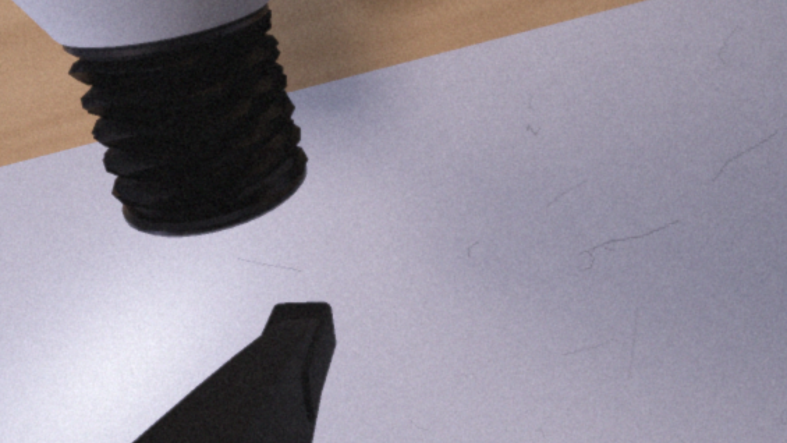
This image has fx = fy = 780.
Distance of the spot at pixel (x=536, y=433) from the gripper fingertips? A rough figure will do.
6 cm
